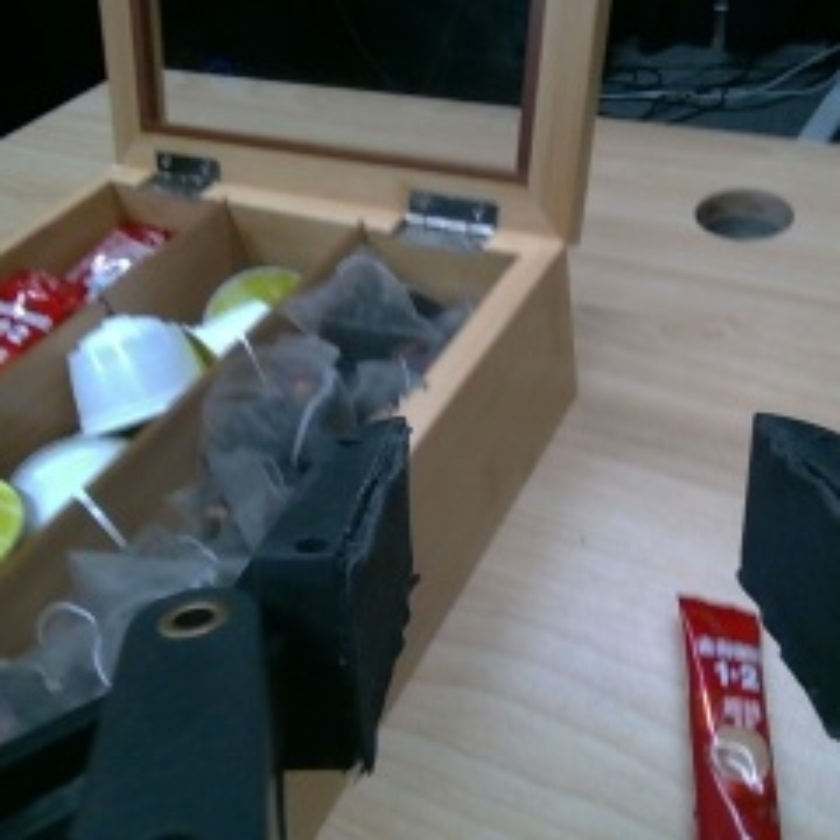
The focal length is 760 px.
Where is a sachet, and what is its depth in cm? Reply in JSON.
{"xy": [726, 726], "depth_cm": 20.6}
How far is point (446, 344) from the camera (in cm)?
26.0
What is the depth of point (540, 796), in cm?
21.0
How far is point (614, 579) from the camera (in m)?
0.254
